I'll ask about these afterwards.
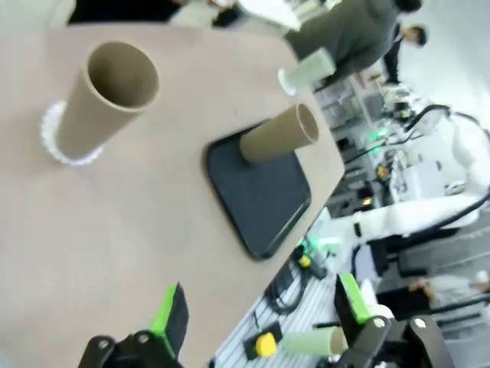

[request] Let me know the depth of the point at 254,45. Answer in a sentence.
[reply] That's 76.2 cm.
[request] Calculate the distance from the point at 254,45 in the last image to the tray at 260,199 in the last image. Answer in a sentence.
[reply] They're about 49.2 cm apart.
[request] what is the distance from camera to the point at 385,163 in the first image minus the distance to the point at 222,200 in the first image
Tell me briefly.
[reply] Looks like 193.1 cm.
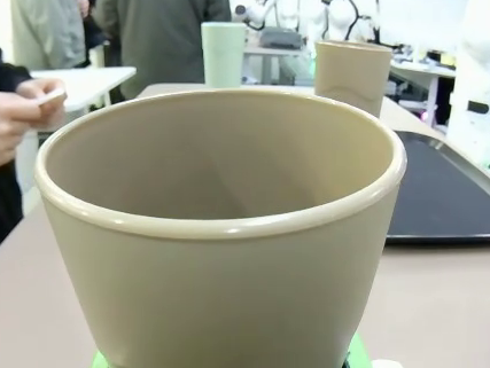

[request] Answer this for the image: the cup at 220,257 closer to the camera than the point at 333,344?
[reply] Yes
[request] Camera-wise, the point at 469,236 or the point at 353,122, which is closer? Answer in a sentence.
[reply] The point at 353,122 is nearer the lens.
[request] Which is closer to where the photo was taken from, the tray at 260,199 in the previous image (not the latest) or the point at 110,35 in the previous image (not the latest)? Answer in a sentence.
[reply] I'd say the point at 110,35 in the previous image (not the latest).
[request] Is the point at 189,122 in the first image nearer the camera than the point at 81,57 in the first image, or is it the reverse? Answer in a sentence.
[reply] The point at 81,57 in the first image is nearer the lens.
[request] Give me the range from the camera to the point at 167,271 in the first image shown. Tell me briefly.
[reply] Roughly 38.8 cm.
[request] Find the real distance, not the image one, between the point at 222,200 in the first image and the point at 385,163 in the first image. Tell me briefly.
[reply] Close to 241.9 cm.
